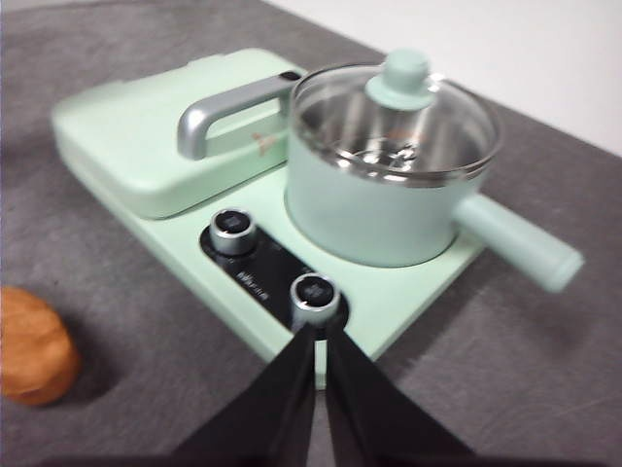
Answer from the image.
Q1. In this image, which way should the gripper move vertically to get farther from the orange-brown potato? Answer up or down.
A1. up

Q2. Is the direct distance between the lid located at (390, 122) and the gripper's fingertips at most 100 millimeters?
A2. no

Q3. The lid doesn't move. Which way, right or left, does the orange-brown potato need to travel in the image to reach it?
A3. right

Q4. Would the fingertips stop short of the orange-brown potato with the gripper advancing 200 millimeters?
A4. no

